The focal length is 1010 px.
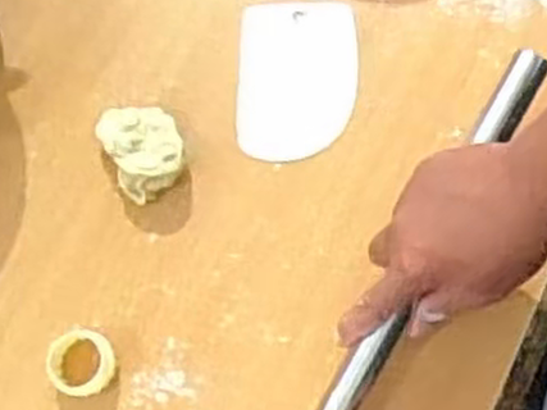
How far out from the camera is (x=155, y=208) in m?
0.683

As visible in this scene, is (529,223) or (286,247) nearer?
(529,223)

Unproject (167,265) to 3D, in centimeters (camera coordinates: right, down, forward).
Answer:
(-6.9, 4.0, 67.6)

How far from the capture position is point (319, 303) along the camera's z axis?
0.656 m

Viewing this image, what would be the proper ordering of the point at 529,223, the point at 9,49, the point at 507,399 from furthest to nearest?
the point at 9,49
the point at 507,399
the point at 529,223

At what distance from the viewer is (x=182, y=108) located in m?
0.710

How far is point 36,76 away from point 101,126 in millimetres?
74

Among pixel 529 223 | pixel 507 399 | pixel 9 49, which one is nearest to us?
pixel 529 223

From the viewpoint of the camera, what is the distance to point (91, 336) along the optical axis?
0.649 m

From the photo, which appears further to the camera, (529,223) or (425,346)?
(425,346)

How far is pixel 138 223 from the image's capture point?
26.81 inches

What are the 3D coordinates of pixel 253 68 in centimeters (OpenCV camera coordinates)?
(-1.4, -9.5, 70.7)

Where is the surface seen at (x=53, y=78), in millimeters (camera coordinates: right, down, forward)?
(-152, -88, 717)

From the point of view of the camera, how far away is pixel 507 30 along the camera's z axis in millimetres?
696

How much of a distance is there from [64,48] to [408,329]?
0.312 metres

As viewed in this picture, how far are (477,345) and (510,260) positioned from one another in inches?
4.40

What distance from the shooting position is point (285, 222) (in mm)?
678

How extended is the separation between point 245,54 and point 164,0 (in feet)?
0.237

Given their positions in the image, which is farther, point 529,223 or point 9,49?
point 9,49

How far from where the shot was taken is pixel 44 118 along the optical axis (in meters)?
0.709

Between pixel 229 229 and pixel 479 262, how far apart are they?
193 mm

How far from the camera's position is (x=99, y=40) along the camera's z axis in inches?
28.49

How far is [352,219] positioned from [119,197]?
15.6 centimetres
